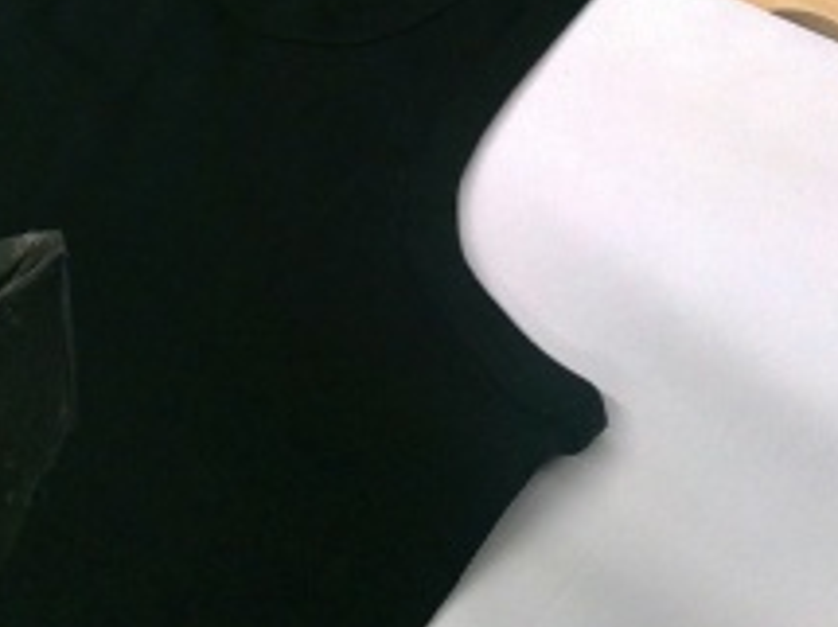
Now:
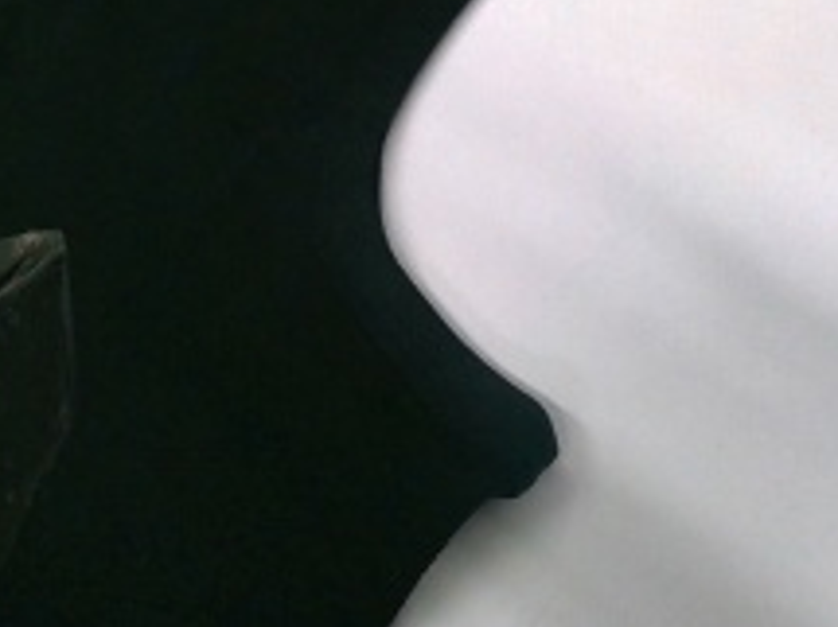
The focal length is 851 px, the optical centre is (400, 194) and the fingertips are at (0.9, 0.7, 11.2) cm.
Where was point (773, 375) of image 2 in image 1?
[778, 377]
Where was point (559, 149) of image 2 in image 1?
[599, 196]
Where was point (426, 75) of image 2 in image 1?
[492, 133]
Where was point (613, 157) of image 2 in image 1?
[643, 204]
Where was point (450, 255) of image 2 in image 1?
[514, 272]
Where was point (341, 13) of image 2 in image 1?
[420, 81]
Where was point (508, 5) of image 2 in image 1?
[555, 81]
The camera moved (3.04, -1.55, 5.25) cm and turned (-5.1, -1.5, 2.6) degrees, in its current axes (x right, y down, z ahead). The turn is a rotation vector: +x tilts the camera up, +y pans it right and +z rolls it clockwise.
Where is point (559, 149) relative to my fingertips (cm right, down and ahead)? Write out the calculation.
Match in image 1: (599, 196)
Lens distortion: small
With the camera's turn undone = (599, 196) rotated by (5.1, 1.5, -2.6) degrees = (622, 110)
Parallax in x = 622 - 559 = 63 px
Pixels from centre = 622 - 400 = 222 px
Depth = (focal length · move right - pixels from centre · move ahead) / parallax = (851 · 3.04 - 222 · 5.25) / 63 = (2587.04 - 1165.5) / 63 = 1421.54 / 63 = 22.6 cm
Right of the camera = (x - centre x) · depth / focal length = (559 - 400) · 22.6 / 851 = 4.2 cm
Down from the camera = (y - centre y) · depth / focal length = (149 - 194) · 22.6 / 851 = -1.2 cm
From the fingertips = (right, down, depth) - fingertips = (4.2, -1.2, 22.6) - (0.9, 0.7, 11.2) = (3.3, -1.9, 11.4) cm
If I closed now, would that point be between the fingertips? no
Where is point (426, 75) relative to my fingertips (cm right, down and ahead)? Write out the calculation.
Match in image 1: (492, 133)
Lens distortion: small
With the camera's turn undone = (492, 133) rotated by (5.1, 1.5, -2.6) degrees = (511, 51)
Parallax in x = 511 - 426 = 85 px
Pixels from centre = 511 - 400 = 111 px
Depth = (focal length · move right - pixels from centre · move ahead) / parallax = (851 · 3.04 - 111 · 5.25) / 85 = (2587.04 - 582.75) / 85 = 2004.29 / 85 = 23.6 cm
Right of the camera = (x - centre x) · depth / focal length = (426 - 400) · 23.6 / 851 = 0.7 cm
Down from the camera = (y - centre y) · depth / focal length = (75 - 194) · 23.6 / 851 = -3.3 cm
From the fingertips = (right, down, depth) - fingertips = (0.7, -3.3, 23.6) - (0.9, 0.7, 11.2) = (-0.2, -4.0, 12.4) cm
If I closed now, would that point be between the fingertips? no
